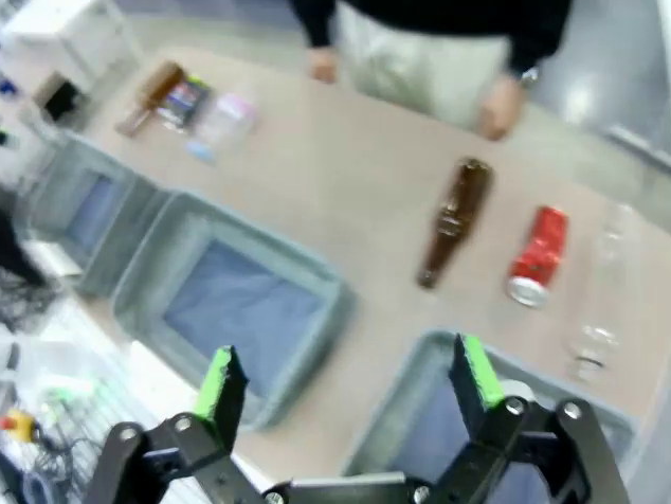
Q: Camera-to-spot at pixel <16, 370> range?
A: 22.4 inches
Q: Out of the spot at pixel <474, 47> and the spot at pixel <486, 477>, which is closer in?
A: the spot at pixel <486, 477>
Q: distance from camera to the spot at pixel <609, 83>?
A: 45.0 inches
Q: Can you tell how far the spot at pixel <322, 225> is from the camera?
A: 22.4 inches
